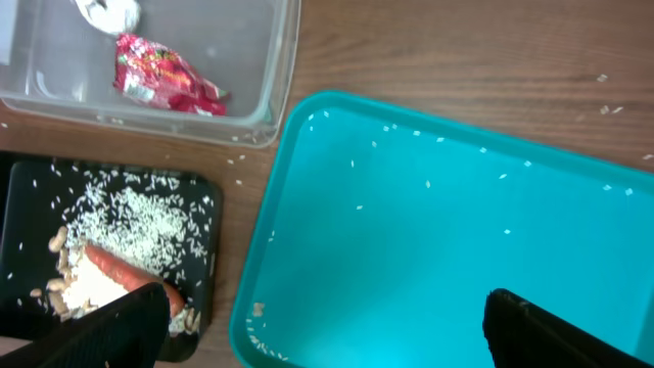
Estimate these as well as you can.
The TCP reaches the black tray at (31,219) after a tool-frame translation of 334 millimetres to the left, 125 millimetres down and 243 millimetres forward.
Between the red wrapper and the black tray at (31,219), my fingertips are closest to the red wrapper.
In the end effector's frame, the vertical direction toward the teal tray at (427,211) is down.
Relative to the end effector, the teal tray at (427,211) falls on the right.
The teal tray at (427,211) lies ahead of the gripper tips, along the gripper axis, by 224 millimetres.
